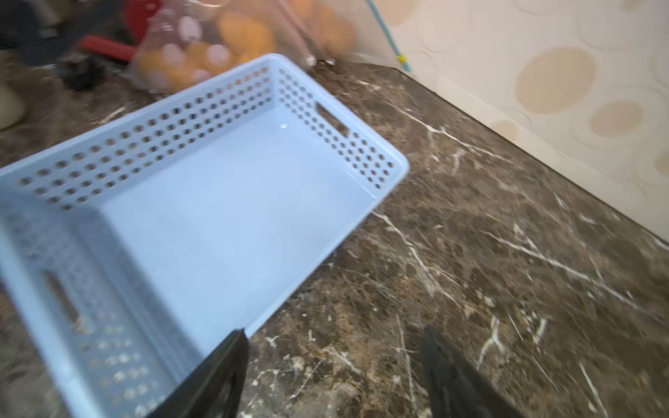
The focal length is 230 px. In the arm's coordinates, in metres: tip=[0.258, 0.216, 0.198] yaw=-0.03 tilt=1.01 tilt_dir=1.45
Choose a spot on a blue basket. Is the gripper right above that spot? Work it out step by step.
Blue basket: pixel (172, 219)
Where the gripper would land: (309, 352)
Gap right in the image ≈ -0.177 m
Gap up in the image ≈ 0.129 m
Image right, in the arm's axes = (cos(yaw), sin(yaw)) = (cos(-0.03), sin(-0.03)) = (1.000, -0.030)
Image up, in the arm's axes = (-sin(yaw), cos(yaw)) = (0.030, 1.000)
Move = gap right × image right + gap up × image up = -0.177 × (1.000, -0.030) + 0.129 × (0.030, 1.000) = (-0.173, 0.134) m
Target = tip + move = (0.258, 0.216) + (-0.173, 0.134) = (0.085, 0.350) m
Distance to move = √((-0.173)² + 0.134²) = 0.219 m
Lined up (within 0.02 m)? 0.219 ≥ 0.02, so no
